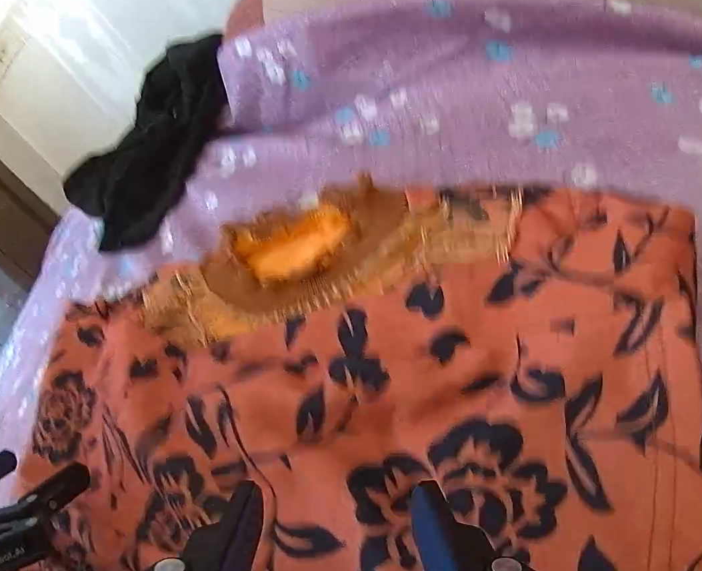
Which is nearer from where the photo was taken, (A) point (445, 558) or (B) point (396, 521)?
(A) point (445, 558)

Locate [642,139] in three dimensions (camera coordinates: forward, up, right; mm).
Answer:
(225, 118, 203)

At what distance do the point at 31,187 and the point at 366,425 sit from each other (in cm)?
124.8

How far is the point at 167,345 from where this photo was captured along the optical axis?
0.770ft

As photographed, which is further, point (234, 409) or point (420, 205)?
point (420, 205)

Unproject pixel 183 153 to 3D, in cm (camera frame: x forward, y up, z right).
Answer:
(46.6, 17.4, -20.3)

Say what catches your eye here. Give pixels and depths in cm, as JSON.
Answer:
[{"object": "black garment", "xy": [156, 157], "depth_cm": 46.5}, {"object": "orange floral garment", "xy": [459, 391], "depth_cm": 15.4}, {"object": "purple flowered bedspread", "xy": [559, 110], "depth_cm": 27.9}]

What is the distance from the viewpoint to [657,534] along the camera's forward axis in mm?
80

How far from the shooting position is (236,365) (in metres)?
0.209

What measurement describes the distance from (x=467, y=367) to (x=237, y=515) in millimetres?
110

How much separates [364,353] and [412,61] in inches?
13.11

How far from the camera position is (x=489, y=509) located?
0.115 metres

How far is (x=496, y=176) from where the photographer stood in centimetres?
25.5

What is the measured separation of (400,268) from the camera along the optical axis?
0.724 ft

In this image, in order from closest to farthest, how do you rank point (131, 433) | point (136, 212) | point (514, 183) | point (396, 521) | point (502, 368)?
point (396, 521) < point (502, 368) < point (131, 433) < point (514, 183) < point (136, 212)

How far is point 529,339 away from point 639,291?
50mm

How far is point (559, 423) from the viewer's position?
12.2cm

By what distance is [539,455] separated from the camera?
118 millimetres
